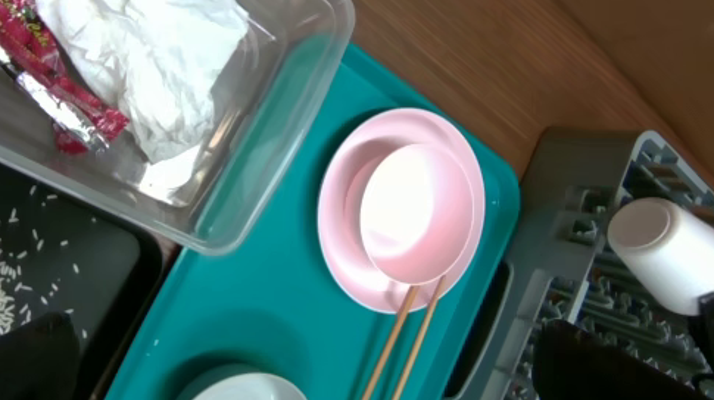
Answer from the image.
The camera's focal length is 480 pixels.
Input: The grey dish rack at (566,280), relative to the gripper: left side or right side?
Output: right
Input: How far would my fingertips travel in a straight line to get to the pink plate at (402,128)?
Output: about 35.7cm
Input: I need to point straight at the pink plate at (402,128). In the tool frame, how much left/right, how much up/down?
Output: right 8.5cm; down 8.6cm
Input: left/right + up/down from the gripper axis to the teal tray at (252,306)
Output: left 4.6cm; down 20.5cm
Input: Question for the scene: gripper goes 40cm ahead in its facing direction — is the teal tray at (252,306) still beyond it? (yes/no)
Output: no
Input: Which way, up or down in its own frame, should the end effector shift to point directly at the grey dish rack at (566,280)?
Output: down
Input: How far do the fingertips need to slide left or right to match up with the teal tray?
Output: left 4.6cm
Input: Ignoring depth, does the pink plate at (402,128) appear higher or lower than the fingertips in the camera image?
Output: higher
